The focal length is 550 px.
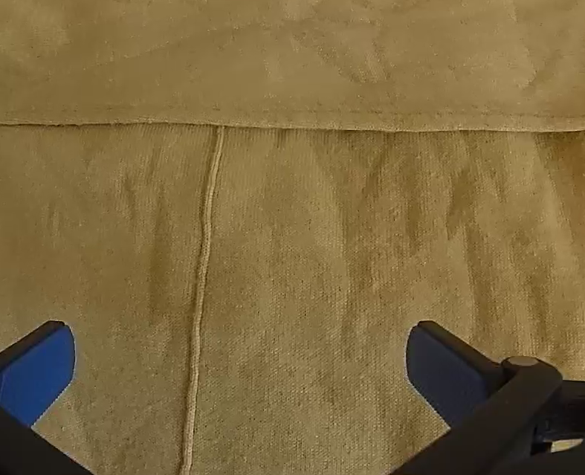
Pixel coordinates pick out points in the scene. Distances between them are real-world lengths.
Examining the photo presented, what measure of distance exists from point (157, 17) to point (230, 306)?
14.7 centimetres

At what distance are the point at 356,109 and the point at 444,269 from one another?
75mm

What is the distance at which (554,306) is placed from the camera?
193 millimetres

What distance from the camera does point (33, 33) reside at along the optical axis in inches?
10.24

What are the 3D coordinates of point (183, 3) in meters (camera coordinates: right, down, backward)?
(-0.052, -0.116, -0.252)

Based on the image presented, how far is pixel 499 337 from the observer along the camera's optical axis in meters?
0.193

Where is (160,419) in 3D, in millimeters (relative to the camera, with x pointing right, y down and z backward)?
(-49, 69, -197)

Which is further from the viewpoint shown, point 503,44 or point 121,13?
point 121,13

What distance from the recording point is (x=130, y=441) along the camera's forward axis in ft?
0.644

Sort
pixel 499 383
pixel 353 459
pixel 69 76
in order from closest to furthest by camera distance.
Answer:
pixel 499 383 → pixel 353 459 → pixel 69 76

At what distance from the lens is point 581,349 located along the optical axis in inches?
7.31

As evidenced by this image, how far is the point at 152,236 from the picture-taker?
21.9 centimetres

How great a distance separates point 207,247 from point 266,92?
7.2cm

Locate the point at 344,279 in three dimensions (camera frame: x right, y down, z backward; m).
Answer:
(0.020, 0.016, -0.207)

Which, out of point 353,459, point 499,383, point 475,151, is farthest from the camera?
point 475,151

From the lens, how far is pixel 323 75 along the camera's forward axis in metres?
0.232

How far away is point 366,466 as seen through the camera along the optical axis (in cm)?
18.5

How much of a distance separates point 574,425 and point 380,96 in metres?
0.171

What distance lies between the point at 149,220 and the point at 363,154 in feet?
0.300

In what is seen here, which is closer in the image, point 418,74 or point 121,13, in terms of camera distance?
point 418,74

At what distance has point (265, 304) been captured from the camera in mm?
205

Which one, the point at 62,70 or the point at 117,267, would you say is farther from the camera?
the point at 62,70

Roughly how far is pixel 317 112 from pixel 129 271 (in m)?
0.101
